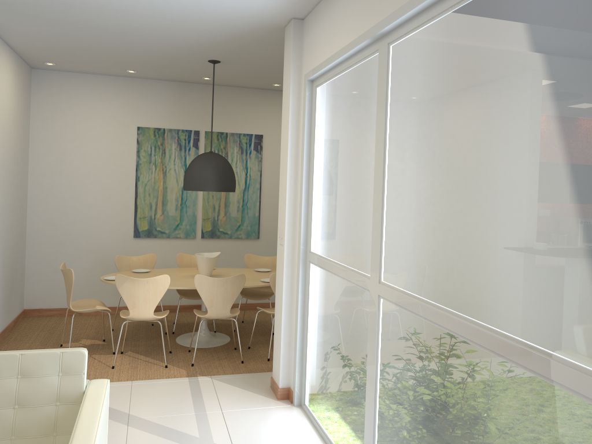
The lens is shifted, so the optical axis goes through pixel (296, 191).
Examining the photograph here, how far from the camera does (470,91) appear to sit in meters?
2.10

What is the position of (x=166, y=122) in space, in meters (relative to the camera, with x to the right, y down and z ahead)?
(-1.77, -0.95, 7.03)

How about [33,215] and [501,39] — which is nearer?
[501,39]

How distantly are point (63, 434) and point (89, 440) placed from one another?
1.78 feet

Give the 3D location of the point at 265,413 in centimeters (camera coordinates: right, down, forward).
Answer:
(-24, 174, 401)

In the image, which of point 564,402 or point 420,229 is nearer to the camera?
point 564,402

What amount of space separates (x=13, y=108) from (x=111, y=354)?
295 cm

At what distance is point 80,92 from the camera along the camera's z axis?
264 inches

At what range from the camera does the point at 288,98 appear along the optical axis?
4304 mm

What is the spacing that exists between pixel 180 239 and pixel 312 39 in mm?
3989

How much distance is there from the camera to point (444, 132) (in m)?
2.28

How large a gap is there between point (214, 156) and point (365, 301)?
3172 mm

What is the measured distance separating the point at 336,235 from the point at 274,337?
143 cm

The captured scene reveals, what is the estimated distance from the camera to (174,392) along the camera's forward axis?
171 inches

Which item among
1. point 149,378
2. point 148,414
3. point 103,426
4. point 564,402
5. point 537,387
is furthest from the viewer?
point 149,378

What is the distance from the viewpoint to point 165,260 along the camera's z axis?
705 cm

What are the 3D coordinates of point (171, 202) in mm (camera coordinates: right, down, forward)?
(-1706, 149, 7041)

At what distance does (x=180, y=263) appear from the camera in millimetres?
6487

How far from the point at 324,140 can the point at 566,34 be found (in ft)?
7.70

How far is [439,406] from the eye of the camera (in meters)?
2.25

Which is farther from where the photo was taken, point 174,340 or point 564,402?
point 174,340

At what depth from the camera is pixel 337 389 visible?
135 inches

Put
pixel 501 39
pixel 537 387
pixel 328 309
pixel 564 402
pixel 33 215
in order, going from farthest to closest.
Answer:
pixel 33 215, pixel 328 309, pixel 501 39, pixel 537 387, pixel 564 402
